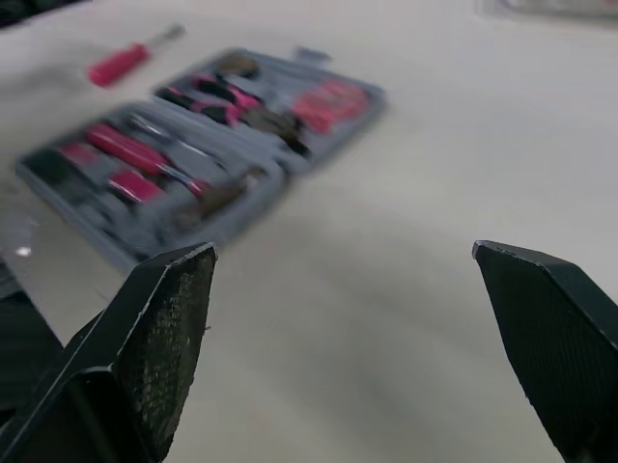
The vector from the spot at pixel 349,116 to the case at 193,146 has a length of 12.4 centimeters.
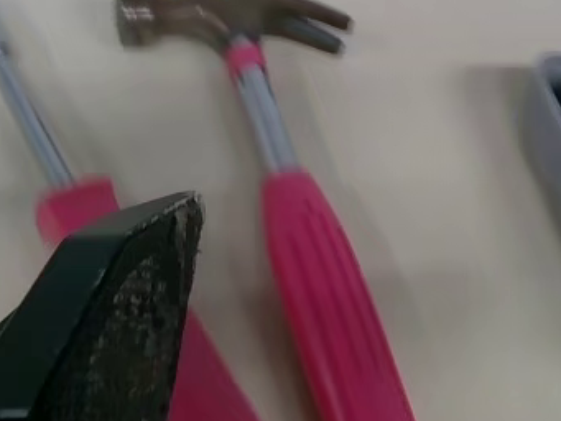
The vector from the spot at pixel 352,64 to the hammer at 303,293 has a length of 8.6 centimeters.
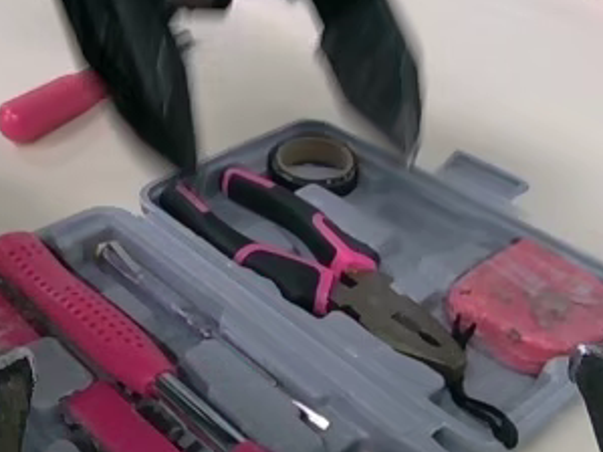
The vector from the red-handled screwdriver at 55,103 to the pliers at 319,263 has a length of 18.8 centimeters.
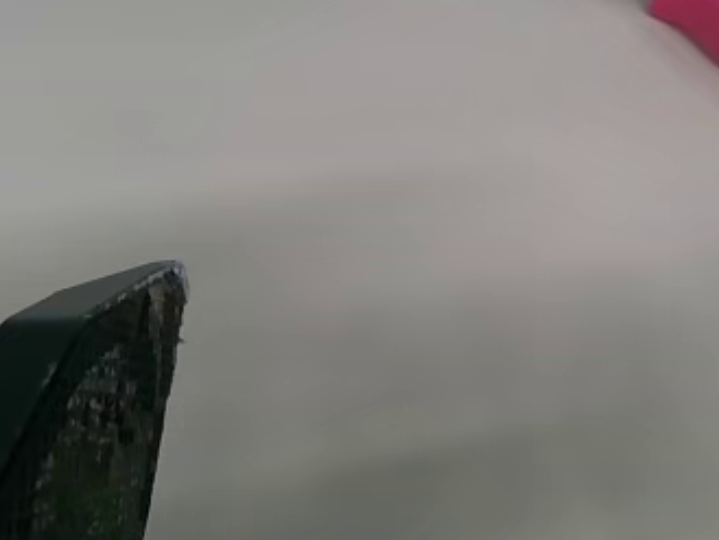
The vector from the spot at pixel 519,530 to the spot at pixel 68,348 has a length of 8.4 centimeters.
